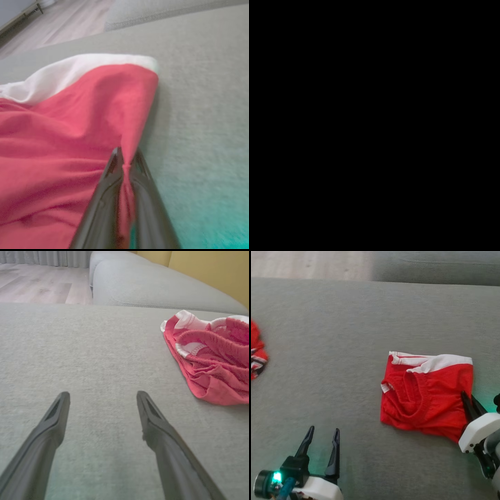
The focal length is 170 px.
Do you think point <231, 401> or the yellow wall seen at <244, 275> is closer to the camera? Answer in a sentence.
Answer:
It's point <231, 401>.
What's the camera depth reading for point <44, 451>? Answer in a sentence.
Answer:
Its depth is about 2.5 inches.
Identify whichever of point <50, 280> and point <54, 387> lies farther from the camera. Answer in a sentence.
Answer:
Point <50, 280> is farther.
